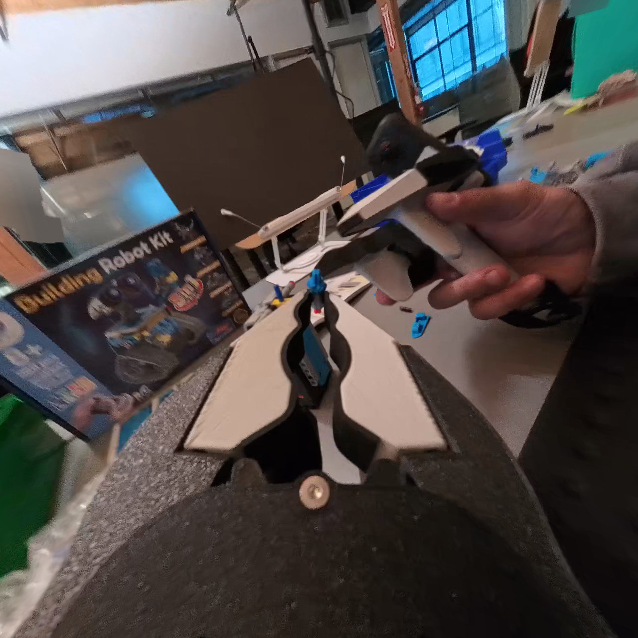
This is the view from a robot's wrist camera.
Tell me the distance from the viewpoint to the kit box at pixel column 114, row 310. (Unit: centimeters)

38.9 cm

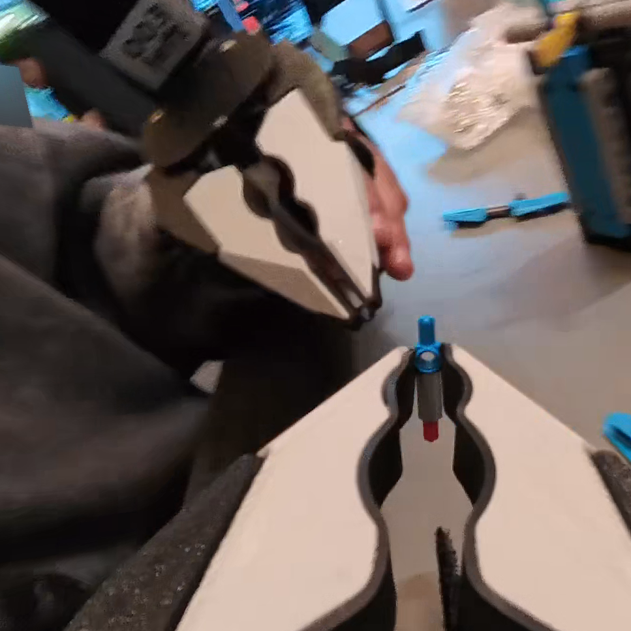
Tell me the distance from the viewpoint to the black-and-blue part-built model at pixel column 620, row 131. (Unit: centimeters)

21.5 cm

